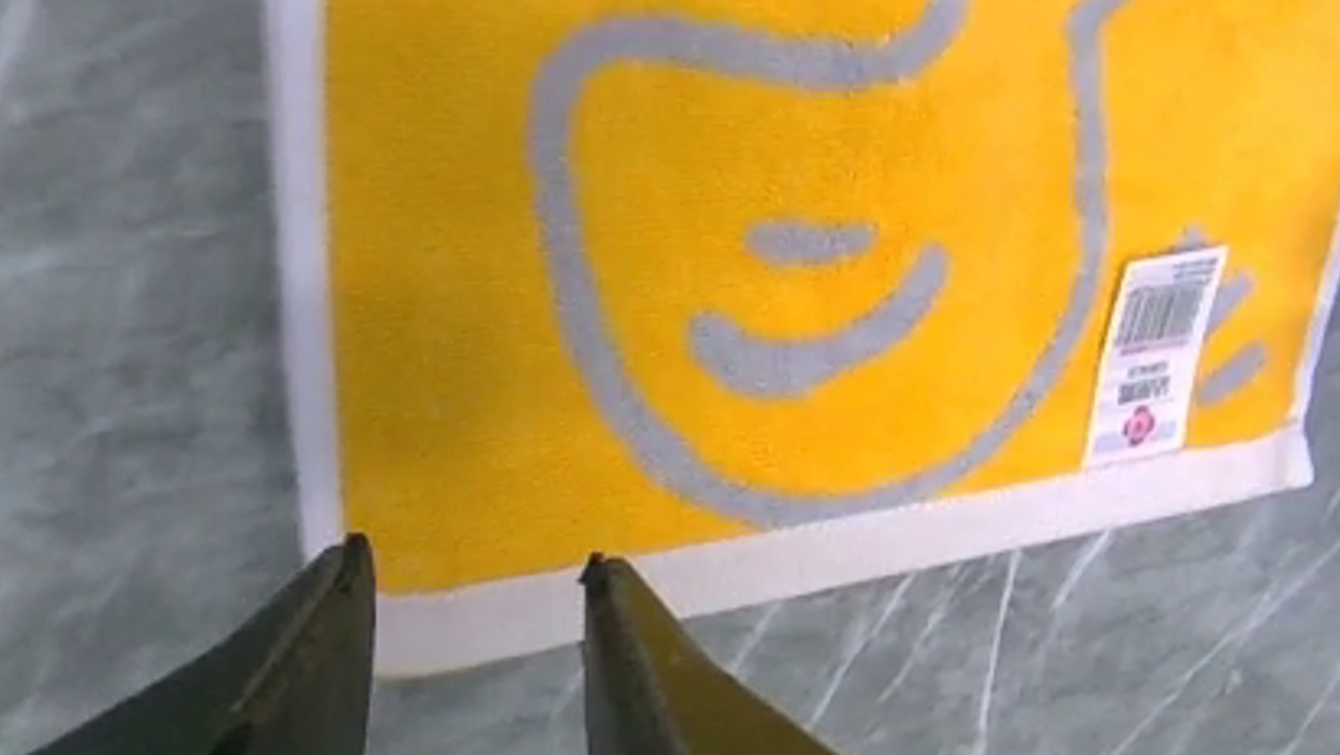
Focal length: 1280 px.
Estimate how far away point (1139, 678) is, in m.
0.33
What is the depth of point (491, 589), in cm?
23.3
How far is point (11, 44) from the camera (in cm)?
17.3
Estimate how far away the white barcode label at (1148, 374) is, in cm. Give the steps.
Actual size ≈ 4.6 cm
Opposite edges: (1129, 458), (1176, 254)
Apparent size = √((1176 − 1129)² + (458 − 254)²) = 209 px
Depth = focal length × actual size / apparent size = 1280 × 4.6 / 209 = 28.2 cm
